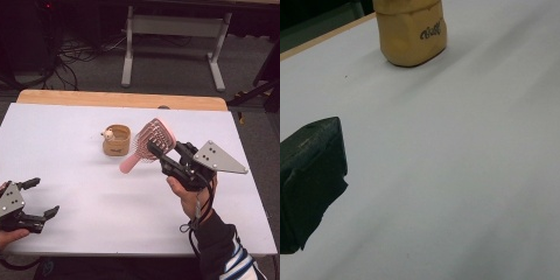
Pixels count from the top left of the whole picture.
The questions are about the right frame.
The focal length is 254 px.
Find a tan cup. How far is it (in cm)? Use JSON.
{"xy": [410, 29], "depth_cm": 27.2}
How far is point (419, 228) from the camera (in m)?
0.151
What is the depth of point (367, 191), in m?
0.177
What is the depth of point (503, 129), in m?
0.204
